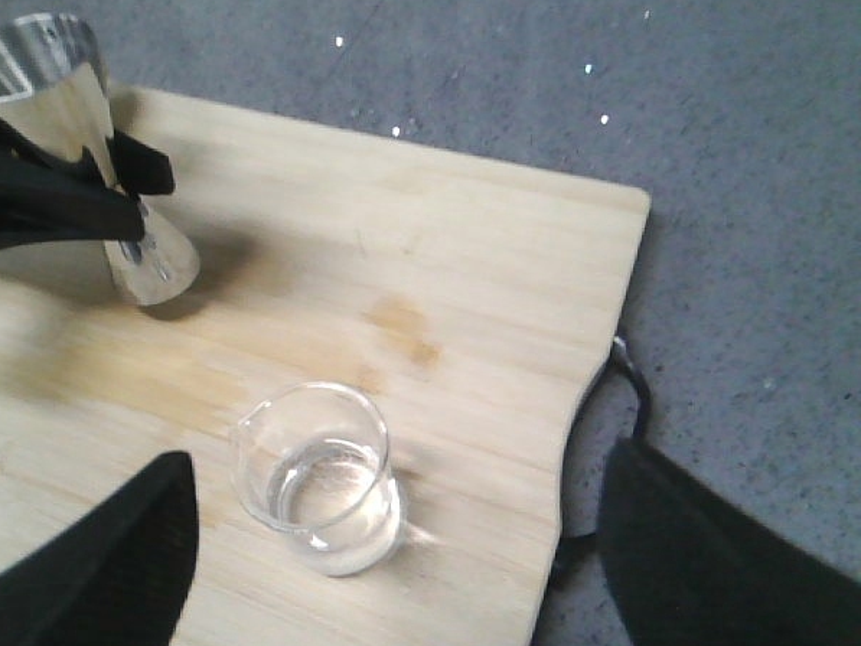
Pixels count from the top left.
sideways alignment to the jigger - Left 12.6 cm.
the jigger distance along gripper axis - 16.2 cm.
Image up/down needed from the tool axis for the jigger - Up.
